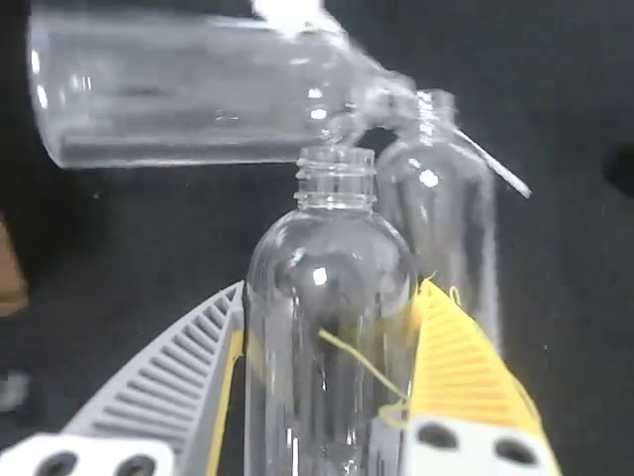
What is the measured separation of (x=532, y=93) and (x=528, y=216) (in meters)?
0.06

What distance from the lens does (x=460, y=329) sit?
4.21 inches

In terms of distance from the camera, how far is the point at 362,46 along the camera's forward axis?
0.20 m

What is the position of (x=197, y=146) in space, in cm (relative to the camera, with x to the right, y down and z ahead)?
(-3.6, -2.9, 15.1)

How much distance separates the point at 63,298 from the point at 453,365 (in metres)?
0.14

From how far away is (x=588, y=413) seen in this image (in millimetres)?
218

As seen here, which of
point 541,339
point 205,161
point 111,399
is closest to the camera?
point 111,399

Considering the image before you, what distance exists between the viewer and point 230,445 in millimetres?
167

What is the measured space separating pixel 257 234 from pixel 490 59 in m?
0.14

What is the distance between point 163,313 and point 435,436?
0.12 metres

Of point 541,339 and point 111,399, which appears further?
point 541,339

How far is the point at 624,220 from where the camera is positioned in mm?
235

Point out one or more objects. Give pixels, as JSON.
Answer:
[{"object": "uncapped bottle", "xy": [327, 358]}]

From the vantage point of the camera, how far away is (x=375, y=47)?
8.02 inches

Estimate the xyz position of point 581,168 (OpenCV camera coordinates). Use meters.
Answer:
(0.140, -0.033, 0.231)

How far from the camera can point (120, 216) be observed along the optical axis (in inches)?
6.64

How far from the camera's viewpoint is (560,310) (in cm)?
22.0

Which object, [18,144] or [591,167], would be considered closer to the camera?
[18,144]
